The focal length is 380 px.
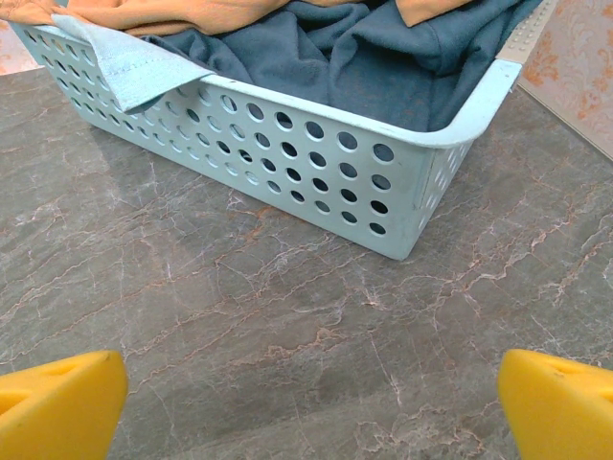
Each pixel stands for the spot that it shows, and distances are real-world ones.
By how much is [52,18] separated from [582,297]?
28.8 cm

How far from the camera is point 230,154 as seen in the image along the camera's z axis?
0.20 metres

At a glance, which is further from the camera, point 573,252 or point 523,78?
point 523,78

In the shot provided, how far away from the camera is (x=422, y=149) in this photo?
0.12 m

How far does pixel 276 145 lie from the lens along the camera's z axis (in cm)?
16.9

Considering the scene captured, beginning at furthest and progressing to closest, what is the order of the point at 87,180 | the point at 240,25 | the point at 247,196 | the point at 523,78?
the point at 523,78 > the point at 87,180 > the point at 247,196 > the point at 240,25

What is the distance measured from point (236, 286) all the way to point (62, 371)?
0.11 meters

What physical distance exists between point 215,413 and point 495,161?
8.21 inches

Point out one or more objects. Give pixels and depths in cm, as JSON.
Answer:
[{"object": "t-shirts", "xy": [373, 52], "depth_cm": 18.0}, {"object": "light blue cloth", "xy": [129, 67], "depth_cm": 15.1}, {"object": "grey marbled table", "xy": [288, 316], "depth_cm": 17.5}, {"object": "pale blue basket", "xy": [326, 177], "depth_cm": 16.7}]

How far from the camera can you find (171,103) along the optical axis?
0.19m

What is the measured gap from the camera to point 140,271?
198 millimetres

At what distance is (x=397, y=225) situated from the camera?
0.541 ft

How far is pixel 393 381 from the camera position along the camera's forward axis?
0.15 meters

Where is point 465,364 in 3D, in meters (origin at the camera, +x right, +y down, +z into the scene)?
(0.065, 0.058, 0.156)

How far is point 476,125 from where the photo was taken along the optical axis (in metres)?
0.12

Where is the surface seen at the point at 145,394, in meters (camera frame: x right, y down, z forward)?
(-0.070, 0.071, 0.158)

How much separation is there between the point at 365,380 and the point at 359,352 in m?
0.01

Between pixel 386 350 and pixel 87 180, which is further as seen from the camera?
pixel 87 180
